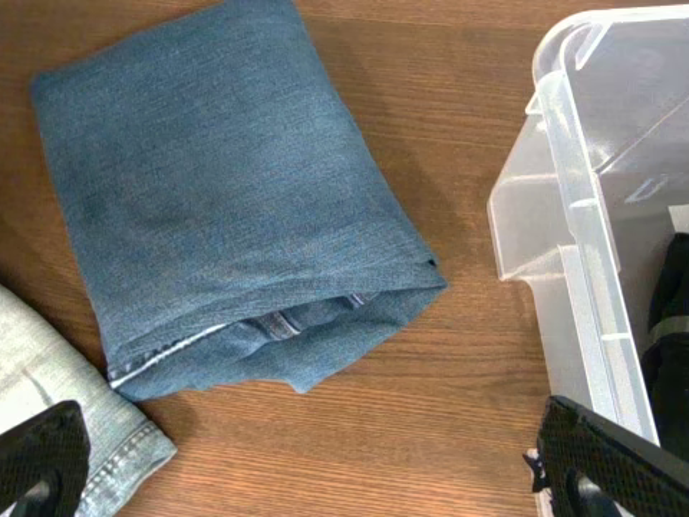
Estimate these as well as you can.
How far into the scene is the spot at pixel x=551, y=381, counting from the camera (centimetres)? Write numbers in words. Twenty-nine centimetres
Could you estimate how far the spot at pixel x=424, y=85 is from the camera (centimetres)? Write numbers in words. Thirty-six centimetres
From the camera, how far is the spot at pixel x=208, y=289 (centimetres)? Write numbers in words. Twenty-four centimetres
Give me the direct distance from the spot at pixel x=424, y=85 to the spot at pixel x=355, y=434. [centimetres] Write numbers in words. Twenty-six centimetres
